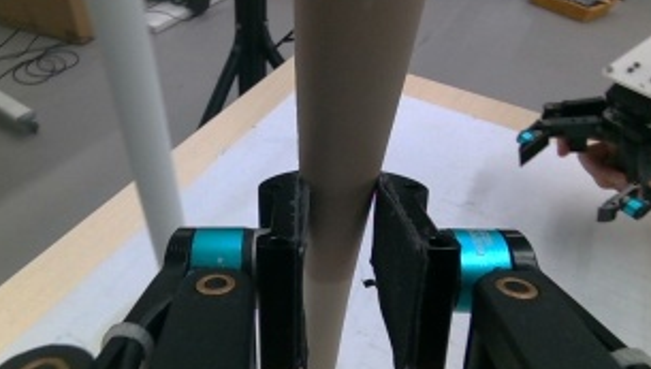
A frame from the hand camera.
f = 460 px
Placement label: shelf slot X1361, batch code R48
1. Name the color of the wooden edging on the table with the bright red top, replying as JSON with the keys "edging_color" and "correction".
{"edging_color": "light tan", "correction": "The table top is white, not bright red."}
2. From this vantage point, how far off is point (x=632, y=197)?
0.42 meters.
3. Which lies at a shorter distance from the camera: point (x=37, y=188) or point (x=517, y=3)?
Point (x=37, y=188).
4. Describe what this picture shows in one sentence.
A black gripper with teal parts closes around an upright pole-like object above a white-topped table, with another gripper and part of a hand at the right.
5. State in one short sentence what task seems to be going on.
A gripper seems to be grasping or holding an upright pole-like object.
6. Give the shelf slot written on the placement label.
Shelf slot X1361
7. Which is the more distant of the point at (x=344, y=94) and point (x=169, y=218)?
Point (x=169, y=218).
